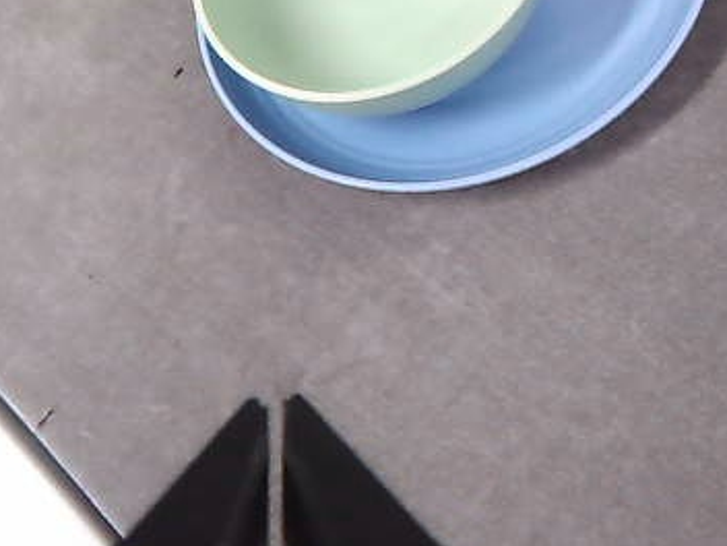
**Depth to point column 122, row 298, please. Answer in inches. Answer in a sentence.**
The depth is 14.9 inches.

**Report the depth value at point column 184, row 292. Answer in inches. Answer in a sentence.**
I'd estimate 14.6 inches.

**What distance is point column 428, row 120 from the camera at in inches? Answer in a sentence.**
It's about 14.3 inches away.

**Estimate the camera's range to point column 3, row 54. Answer in inches. Tell me briefly.**
Estimated at 17.1 inches.

**Find out if point column 502, row 451 is farther than 7 inches from the camera
(yes/no)**
Yes

**So how far away from us is point column 424, row 319 in this picture in inches? Answer in a sentence.**
It's roughly 13.5 inches from the lens.

**Give the depth of point column 412, row 542 relative to the camera. Answer in inches. Answer in a sentence.**
Its depth is about 3.4 inches.

